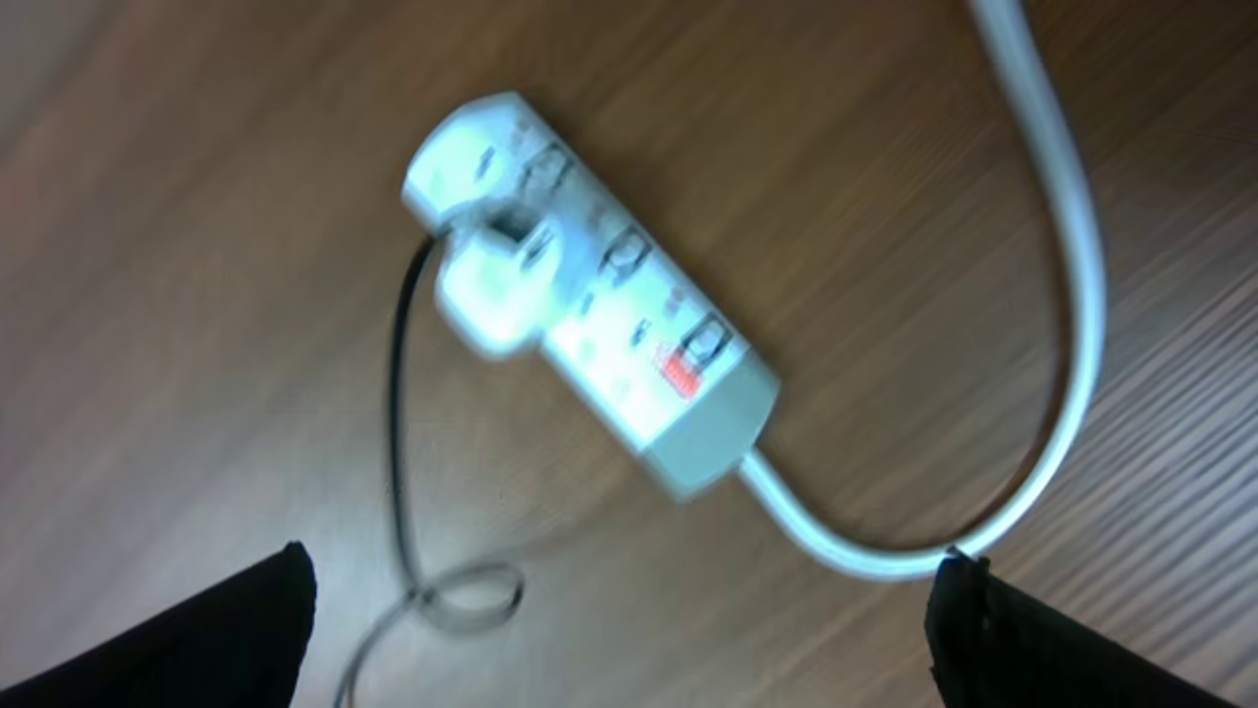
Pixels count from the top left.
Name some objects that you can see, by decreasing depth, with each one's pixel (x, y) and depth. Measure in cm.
black cable: [423, 594]; 33.6 cm
white power strip: [539, 254]; 26.1 cm

